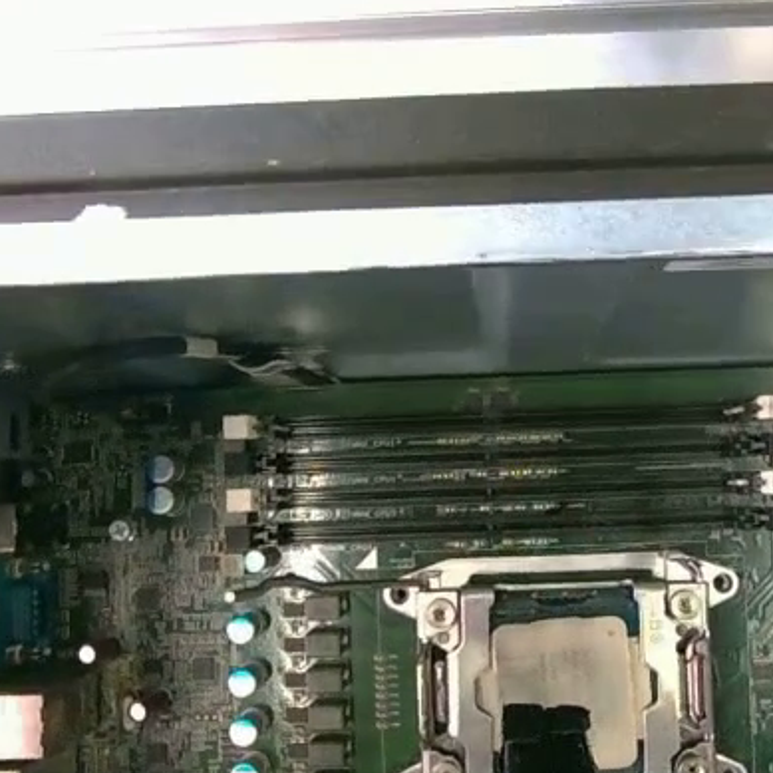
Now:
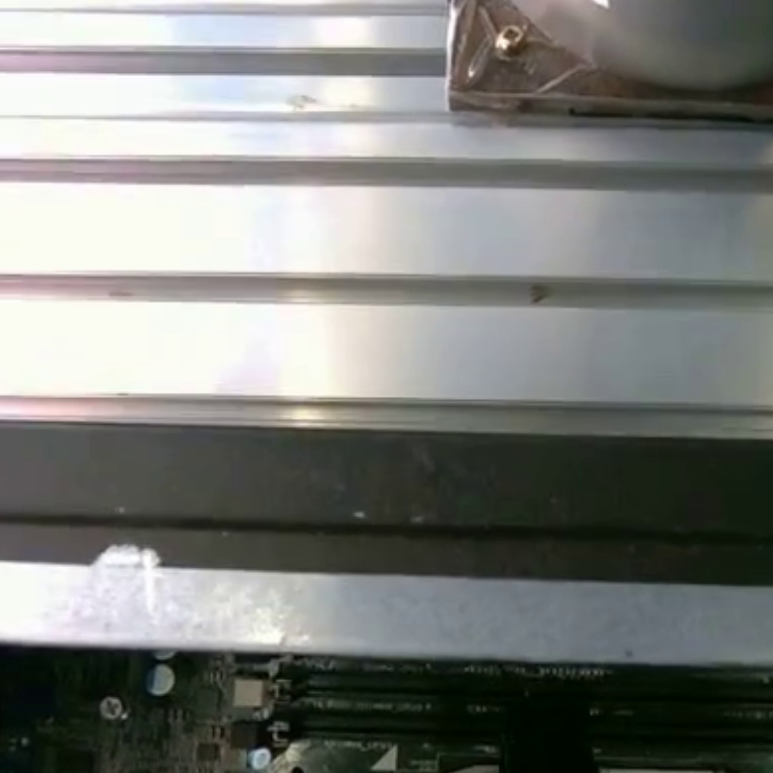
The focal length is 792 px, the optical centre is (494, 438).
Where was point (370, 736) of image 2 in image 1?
[351, 538]
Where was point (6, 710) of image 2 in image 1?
[26, 528]
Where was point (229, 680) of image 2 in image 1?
[221, 497]
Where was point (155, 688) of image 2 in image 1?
[157, 508]
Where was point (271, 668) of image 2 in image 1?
[258, 480]
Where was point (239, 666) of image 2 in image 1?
[230, 481]
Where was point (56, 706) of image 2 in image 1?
[70, 533]
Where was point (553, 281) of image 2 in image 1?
hidden
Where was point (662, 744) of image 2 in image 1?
[612, 529]
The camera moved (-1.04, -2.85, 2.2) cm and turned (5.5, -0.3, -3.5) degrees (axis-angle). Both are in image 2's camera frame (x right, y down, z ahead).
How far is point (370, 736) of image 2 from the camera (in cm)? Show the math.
In image 1: (351, 538)
Lens distortion: small
Corrected for the turn = (351, 538) rotated by (-5.5, 0.3, 3.5) degrees = (345, 607)
Parallax in y = 607 - 736 = -129 px
Pixels from centre = 607 - 438 = 169 px
Depth = (focal length * move down - pixels from centre * move ahead) / parallax = (792 * (-2.85) - 169 * 2.2) / (-129) = (-2257.2 - 371.8) / (-129) = -2629 / (-129) = 20.4 cm
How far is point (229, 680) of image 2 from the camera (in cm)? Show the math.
In image 1: (221, 497)
Lens distortion: small
Corrected for the turn = (221, 497) rotated by (-5.5, 0.3, 3.5) degrees = (217, 557)
Parallax in y = 557 - 680 = -123 px
Pixels from centre = 557 - 438 = 119 px
Depth = (focal length * move down - pixels from centre * move ahead) / parallax = (792 * (-2.85) - 119 * 2.2) / (-123) = (-2257.2 - 261.8) / (-123) = -2519 / (-123) = 20.5 cm
